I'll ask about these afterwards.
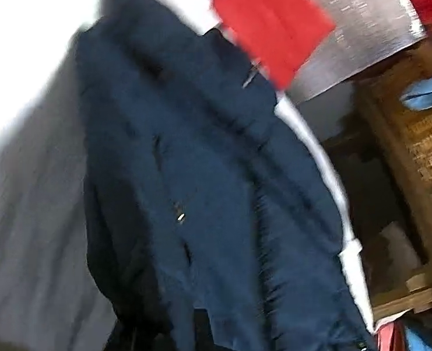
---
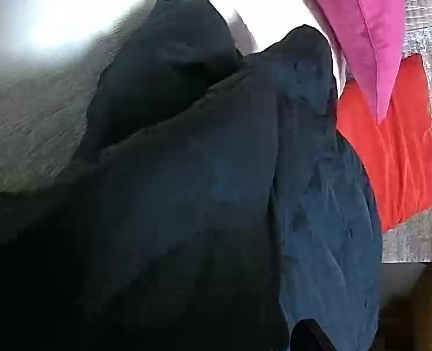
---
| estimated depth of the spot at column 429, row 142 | 80.9 centimetres |
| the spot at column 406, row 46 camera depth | 77.8 centimetres |
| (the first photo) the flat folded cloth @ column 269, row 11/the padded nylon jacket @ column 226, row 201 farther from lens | The flat folded cloth |
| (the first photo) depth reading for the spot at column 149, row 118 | 26.8 centimetres |
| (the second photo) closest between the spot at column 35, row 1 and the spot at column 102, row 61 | The spot at column 35, row 1 |
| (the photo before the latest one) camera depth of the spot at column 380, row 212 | 125.3 centimetres |
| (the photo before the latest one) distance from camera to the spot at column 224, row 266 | 26.7 centimetres |
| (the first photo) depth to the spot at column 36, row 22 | 24.0 centimetres |
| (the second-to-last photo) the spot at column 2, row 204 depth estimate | 16.7 centimetres |
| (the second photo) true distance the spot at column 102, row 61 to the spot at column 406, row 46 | 87.3 centimetres |
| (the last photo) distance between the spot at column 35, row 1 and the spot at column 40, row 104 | 4.7 centimetres |
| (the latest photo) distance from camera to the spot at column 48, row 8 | 12.7 centimetres |
